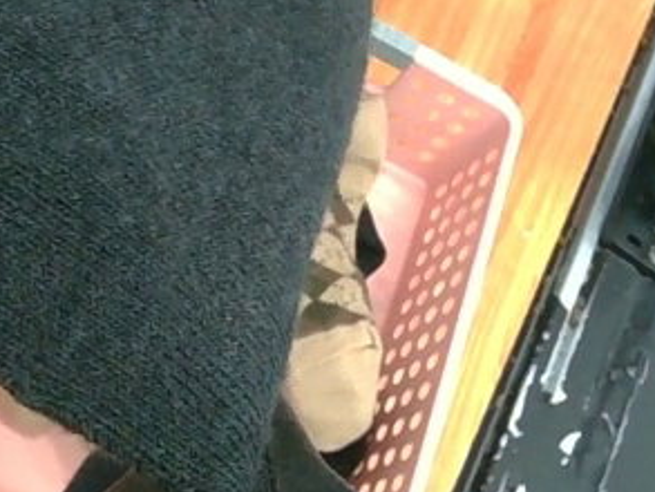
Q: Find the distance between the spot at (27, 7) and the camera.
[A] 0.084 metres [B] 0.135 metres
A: A
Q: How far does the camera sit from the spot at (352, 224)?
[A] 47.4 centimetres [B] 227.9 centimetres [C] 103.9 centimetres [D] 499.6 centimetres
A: A
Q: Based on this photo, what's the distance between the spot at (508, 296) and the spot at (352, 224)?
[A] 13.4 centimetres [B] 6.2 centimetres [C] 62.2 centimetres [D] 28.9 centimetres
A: A
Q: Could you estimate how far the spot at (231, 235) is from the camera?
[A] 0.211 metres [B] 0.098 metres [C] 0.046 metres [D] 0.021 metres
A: B
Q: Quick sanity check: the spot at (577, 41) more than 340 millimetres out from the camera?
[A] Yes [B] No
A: A
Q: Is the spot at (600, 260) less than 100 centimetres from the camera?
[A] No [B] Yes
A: B
